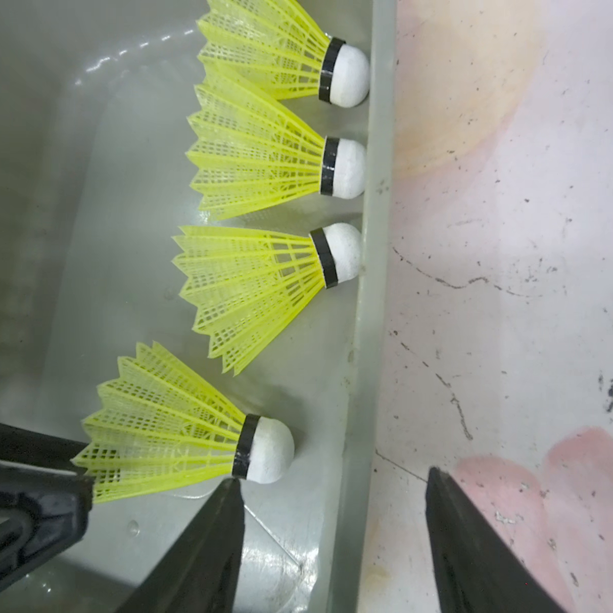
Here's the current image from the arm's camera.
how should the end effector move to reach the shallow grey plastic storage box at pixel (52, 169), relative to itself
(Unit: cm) Left 19.3 centimetres, then up 5.8 centimetres, then forward 18.2 centimetres.
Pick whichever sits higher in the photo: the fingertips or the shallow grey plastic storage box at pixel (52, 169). The shallow grey plastic storage box at pixel (52, 169).
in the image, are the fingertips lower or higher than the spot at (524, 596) Higher.
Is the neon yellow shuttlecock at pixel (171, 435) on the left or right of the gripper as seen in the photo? Left.
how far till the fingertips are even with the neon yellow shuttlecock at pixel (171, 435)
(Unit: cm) 3.9 centimetres.
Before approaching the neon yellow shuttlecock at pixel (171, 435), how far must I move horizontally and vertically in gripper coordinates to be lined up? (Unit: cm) Left 6.6 centimetres, then down 2.0 centimetres.
